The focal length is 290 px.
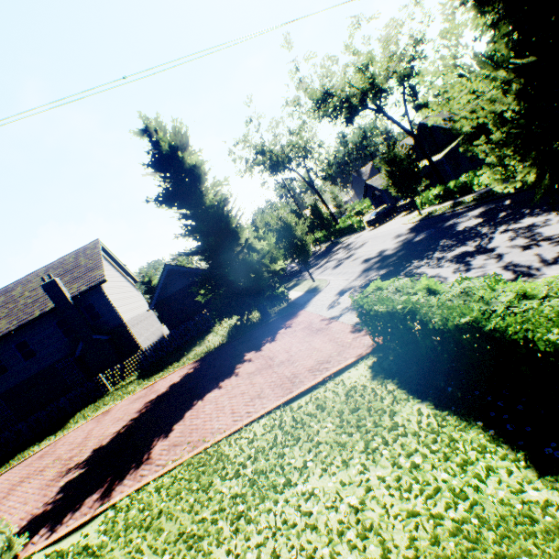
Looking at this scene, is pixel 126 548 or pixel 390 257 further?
pixel 390 257

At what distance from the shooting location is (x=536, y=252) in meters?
8.90

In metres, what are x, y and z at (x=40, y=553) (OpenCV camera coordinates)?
(-5.20, 5.96, 6.43)

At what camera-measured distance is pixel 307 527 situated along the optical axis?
4.23 metres

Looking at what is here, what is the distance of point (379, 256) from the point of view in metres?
19.6

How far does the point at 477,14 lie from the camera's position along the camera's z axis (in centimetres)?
417

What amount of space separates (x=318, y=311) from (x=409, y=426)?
10526 mm

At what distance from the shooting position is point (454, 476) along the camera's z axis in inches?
160

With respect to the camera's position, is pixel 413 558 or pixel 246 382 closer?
pixel 413 558

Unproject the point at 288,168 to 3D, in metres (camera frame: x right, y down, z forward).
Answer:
(1.43, -18.24, 47.85)

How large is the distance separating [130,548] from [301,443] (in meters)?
3.55

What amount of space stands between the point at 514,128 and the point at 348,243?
29509mm

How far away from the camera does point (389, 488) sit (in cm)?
431

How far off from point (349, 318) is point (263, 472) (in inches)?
302

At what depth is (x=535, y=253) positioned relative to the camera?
8877 millimetres

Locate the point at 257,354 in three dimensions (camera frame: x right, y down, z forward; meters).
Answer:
(-1.02, 3.37, 13.29)

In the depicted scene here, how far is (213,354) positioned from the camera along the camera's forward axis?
16810mm

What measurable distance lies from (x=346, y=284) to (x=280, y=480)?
1313cm

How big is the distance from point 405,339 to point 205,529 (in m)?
5.55

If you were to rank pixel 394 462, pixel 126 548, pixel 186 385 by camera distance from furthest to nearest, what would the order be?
1. pixel 186 385
2. pixel 126 548
3. pixel 394 462

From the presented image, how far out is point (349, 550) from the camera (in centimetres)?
366

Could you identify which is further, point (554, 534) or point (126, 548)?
point (126, 548)

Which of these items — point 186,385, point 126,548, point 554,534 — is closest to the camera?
point 554,534
